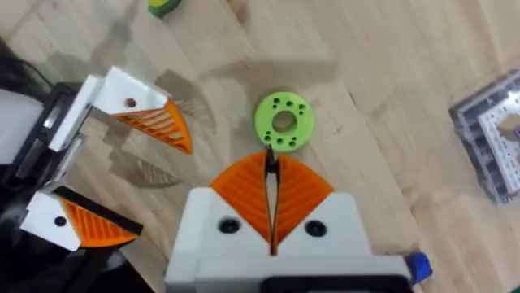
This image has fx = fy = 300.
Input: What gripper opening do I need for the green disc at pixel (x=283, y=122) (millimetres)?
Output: 91 mm.
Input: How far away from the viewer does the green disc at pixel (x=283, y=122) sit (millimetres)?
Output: 454 mm.
